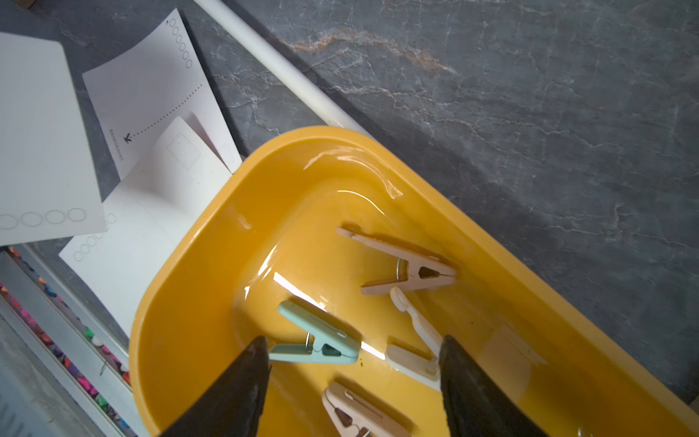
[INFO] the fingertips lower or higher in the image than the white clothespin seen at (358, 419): Higher
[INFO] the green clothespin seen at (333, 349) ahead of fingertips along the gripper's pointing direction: 4.2 cm
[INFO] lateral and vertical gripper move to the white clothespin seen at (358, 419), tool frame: Right 0.3 cm, then down 8.4 cm
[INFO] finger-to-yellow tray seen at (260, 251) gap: 10.1 cm
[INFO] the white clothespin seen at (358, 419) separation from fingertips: 8.6 cm
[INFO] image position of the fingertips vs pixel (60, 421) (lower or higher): Higher
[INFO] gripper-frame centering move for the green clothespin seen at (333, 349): Left 1.3 cm, then down 5.8 cm
